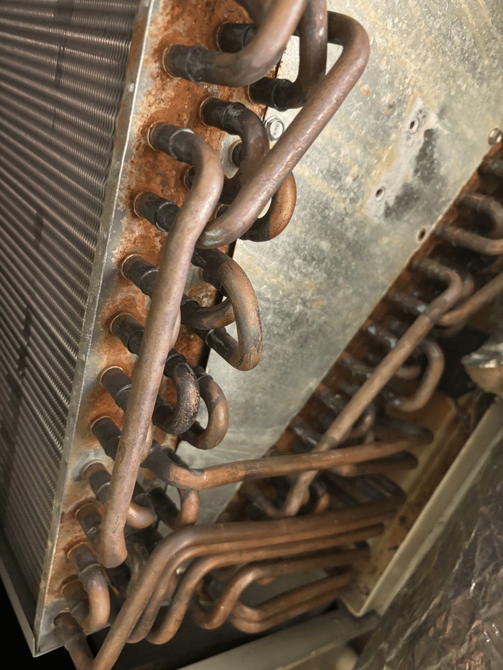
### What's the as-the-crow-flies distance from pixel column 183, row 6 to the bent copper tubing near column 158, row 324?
0.135 metres

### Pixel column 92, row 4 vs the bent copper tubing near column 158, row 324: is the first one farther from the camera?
yep

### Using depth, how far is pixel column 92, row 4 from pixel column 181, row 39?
0.058 metres

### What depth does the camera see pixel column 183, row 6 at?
0.288 metres

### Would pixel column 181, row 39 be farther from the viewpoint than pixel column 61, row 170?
nope

